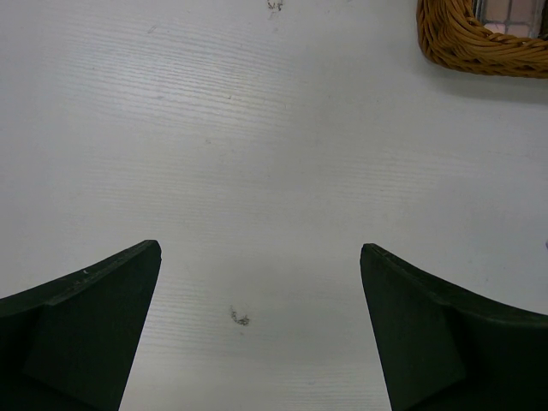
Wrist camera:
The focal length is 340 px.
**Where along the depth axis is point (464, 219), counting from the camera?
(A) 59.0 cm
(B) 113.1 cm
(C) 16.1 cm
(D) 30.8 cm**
(D)

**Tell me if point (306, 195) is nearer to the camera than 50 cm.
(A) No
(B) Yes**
(B)

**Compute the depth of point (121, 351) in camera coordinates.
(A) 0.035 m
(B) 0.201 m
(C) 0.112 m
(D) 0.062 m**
(C)

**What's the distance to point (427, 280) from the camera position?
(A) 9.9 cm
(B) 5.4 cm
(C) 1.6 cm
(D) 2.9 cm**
(A)

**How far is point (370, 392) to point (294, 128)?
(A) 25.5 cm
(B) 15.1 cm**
(A)

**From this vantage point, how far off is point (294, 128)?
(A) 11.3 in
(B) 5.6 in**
(A)

